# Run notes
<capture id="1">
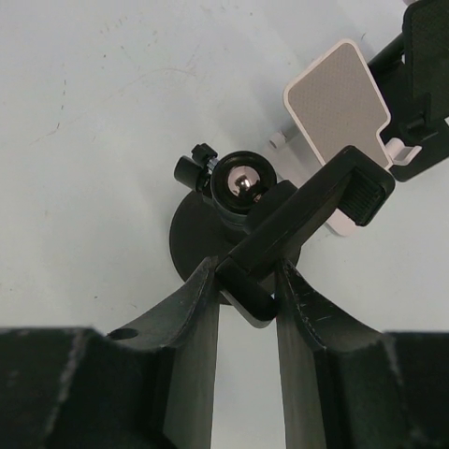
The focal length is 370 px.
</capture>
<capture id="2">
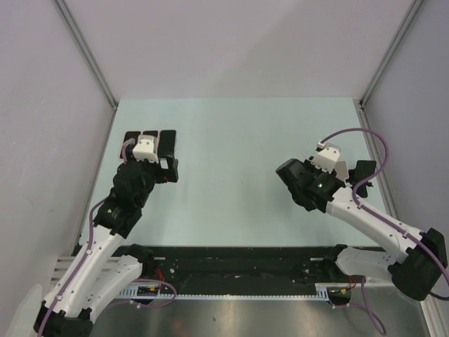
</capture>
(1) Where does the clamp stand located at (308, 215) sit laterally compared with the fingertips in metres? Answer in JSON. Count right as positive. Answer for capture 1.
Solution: {"right_m": 0.023}
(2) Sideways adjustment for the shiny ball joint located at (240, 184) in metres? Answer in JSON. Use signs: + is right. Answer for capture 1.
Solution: {"right_m": -0.004}
